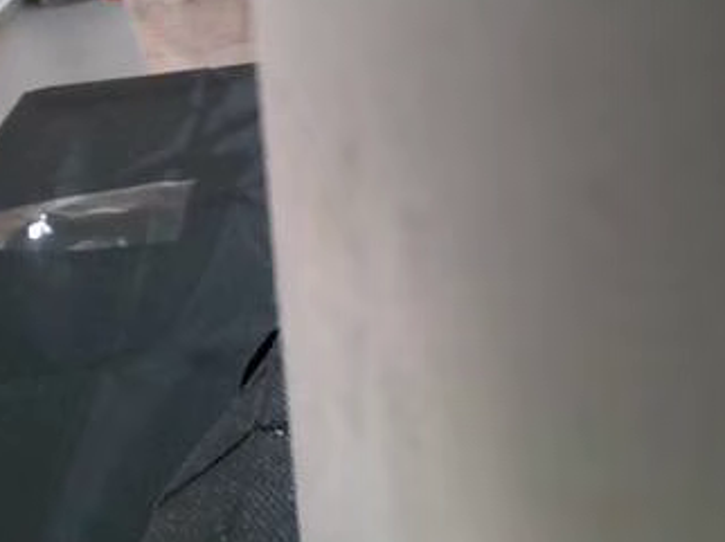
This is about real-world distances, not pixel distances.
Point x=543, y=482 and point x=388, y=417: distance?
1.0 cm

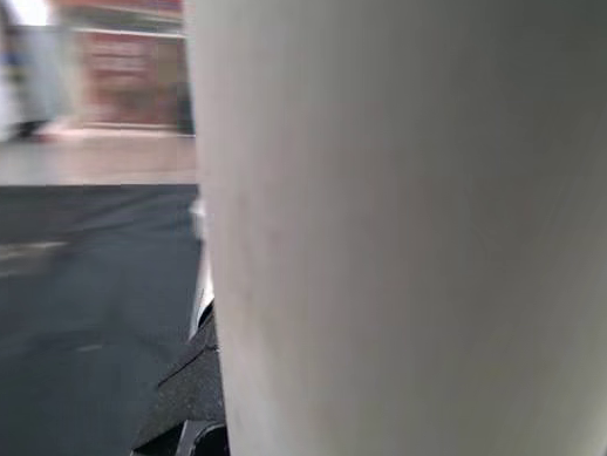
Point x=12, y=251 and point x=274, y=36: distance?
47.5 cm

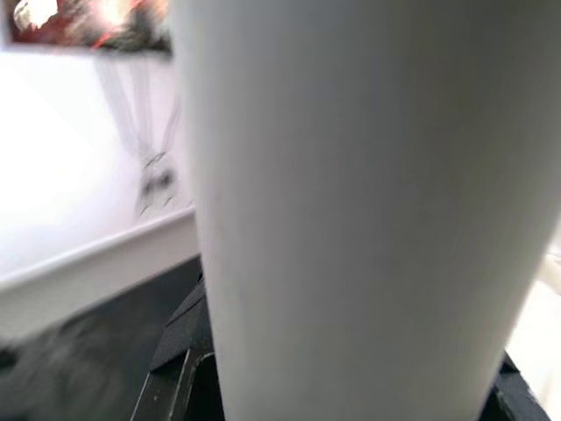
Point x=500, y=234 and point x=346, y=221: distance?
2.1 cm

